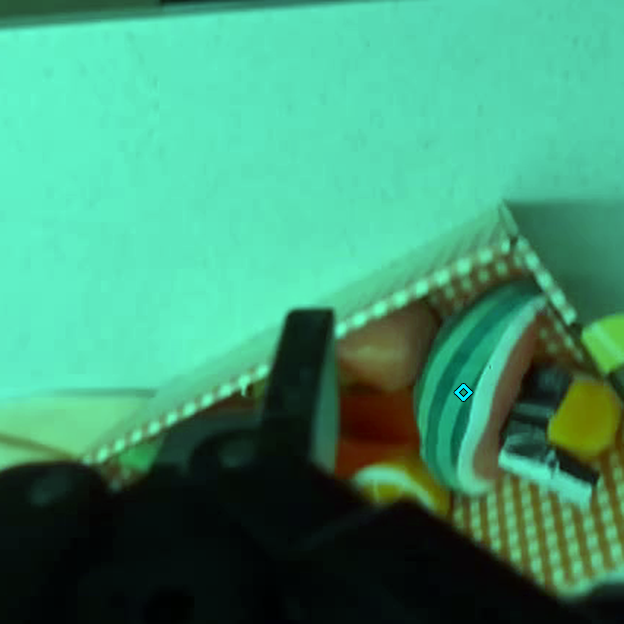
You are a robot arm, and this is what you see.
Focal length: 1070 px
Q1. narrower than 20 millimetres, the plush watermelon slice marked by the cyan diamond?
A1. No

